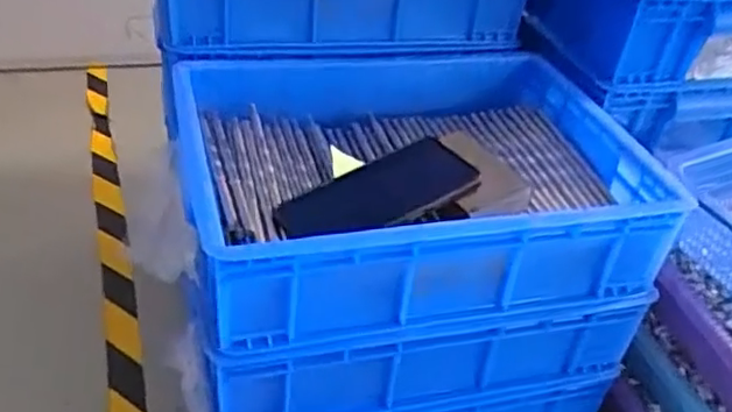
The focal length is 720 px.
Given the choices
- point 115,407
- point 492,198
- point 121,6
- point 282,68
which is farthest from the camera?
point 121,6

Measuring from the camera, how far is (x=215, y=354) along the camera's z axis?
0.548m

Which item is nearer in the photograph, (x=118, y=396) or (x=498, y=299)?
(x=498, y=299)

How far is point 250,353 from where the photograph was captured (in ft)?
1.822

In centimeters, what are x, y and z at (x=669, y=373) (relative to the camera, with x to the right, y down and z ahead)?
(34.0, 18.7, 80.1)

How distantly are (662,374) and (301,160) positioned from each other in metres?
0.488

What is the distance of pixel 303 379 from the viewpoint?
0.589 meters

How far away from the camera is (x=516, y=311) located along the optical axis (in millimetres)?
623

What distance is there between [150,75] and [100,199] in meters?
0.514

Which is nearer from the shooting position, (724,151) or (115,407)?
(724,151)

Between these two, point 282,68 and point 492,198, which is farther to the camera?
point 282,68

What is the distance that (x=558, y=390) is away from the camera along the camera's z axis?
0.711 m

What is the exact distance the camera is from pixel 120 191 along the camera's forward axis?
1.246m

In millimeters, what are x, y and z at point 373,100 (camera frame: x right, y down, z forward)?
(9, -119, 810)

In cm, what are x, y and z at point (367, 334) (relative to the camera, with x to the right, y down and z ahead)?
(0.1, 10.3, 57.4)

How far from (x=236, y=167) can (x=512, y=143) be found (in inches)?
10.97

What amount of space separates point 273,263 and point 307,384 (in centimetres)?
14.2

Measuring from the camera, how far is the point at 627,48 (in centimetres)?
73.3

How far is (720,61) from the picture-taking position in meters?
0.794

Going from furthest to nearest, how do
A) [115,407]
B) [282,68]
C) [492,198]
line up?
[115,407] > [282,68] > [492,198]

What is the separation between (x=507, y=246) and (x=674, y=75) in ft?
1.197

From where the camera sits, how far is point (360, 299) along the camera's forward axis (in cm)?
57.2

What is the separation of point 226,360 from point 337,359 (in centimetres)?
9.0
